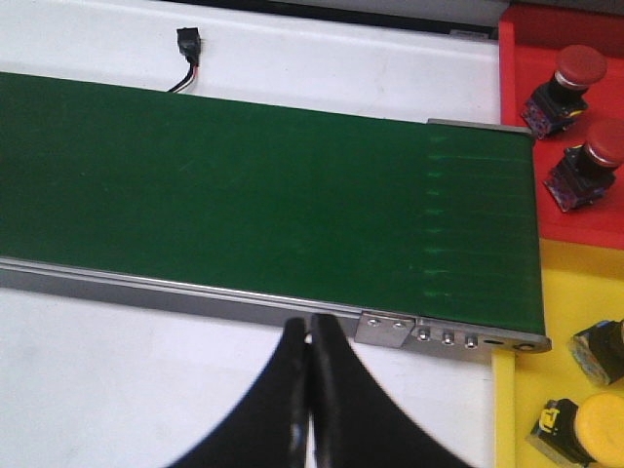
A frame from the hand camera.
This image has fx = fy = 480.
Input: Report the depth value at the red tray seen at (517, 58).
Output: About 47.5 centimeters.
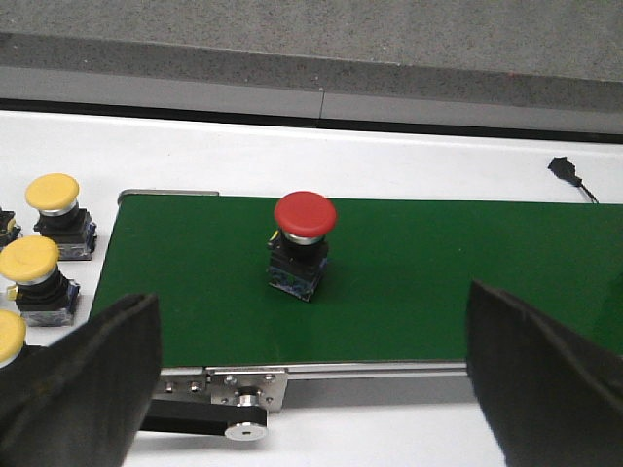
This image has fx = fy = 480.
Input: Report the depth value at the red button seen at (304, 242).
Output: About 29.7 centimeters.
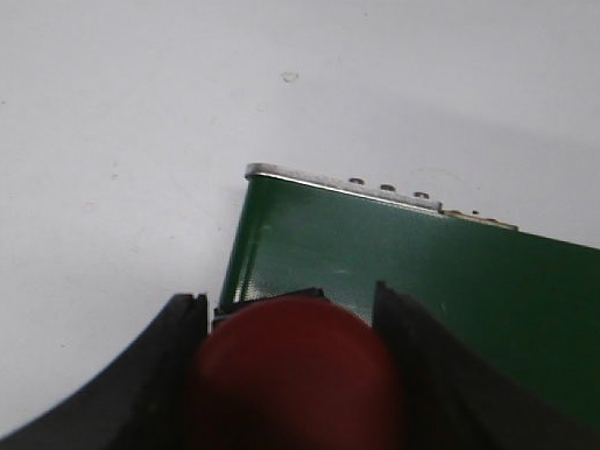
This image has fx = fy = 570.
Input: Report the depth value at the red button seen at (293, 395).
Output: About 9.8 centimeters.
